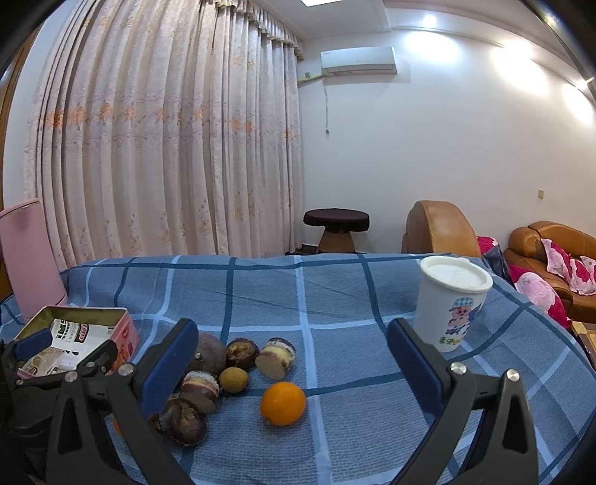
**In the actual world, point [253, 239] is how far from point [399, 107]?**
Around 201 cm, point to point.

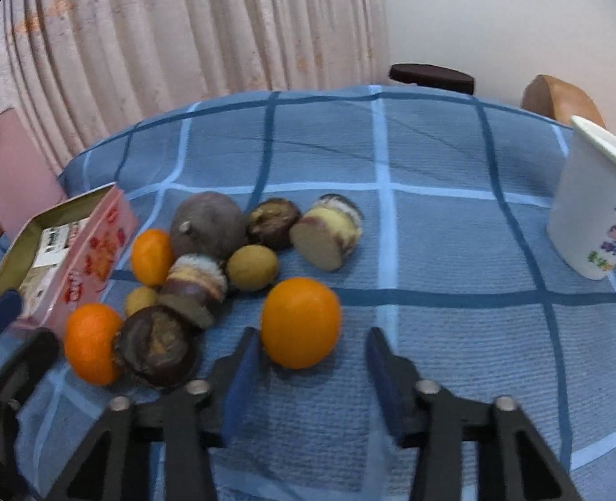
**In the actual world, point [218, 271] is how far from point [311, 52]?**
Around 171 cm, point to point.

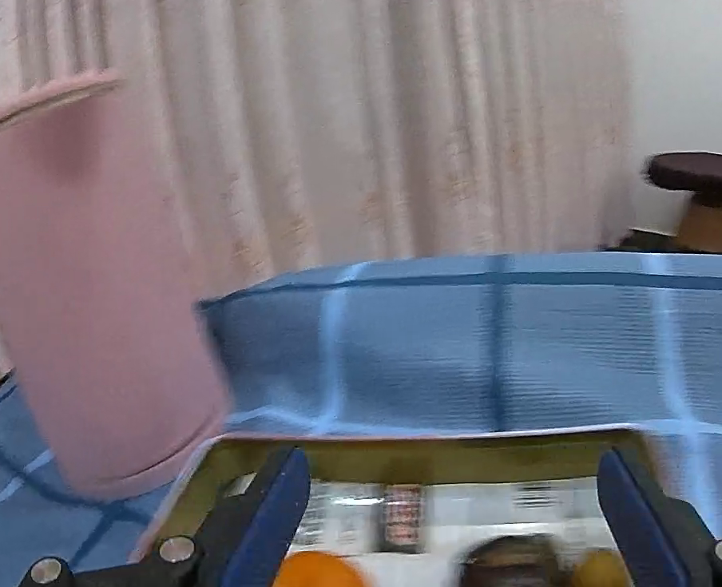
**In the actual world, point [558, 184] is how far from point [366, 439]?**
Around 183 cm, point to point.

